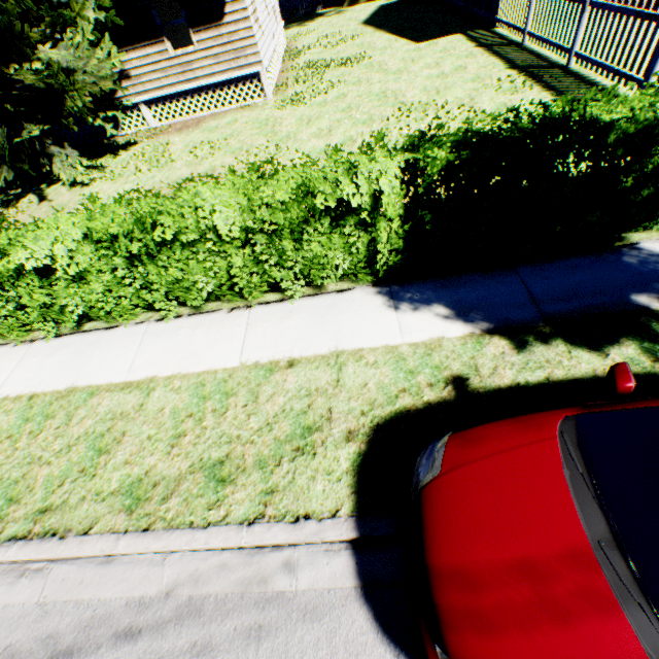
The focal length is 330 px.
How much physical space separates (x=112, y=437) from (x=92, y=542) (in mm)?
1180

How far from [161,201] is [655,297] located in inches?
254

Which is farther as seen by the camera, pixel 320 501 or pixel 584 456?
pixel 320 501

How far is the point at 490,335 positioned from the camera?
4.09 m

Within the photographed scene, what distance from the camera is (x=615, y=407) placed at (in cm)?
223

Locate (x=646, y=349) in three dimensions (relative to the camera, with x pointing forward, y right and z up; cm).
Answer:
(360, 346, -22)

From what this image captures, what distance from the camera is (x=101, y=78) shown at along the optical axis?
9578 mm

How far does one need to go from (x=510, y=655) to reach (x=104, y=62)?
1411cm

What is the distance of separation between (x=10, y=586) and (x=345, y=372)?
416 cm

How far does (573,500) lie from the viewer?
6.73 feet

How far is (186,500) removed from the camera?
11.5ft

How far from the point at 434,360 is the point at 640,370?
208 cm

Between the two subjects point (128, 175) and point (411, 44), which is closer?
point (128, 175)

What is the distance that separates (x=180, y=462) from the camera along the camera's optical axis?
3.80m

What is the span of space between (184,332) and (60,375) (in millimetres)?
2016

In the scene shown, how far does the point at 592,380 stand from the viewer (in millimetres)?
3498

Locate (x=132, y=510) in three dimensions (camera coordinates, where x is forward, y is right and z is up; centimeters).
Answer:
(355, -213, -195)

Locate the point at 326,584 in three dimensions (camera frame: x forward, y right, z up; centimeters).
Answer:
(292, -2, -226)

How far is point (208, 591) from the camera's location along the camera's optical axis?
3057mm

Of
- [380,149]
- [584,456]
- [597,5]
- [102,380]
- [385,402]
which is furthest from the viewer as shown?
[597,5]

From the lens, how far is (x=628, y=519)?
1.90 meters

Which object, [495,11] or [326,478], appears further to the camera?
[495,11]

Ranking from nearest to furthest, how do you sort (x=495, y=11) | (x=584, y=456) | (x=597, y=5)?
(x=584, y=456) < (x=597, y=5) < (x=495, y=11)
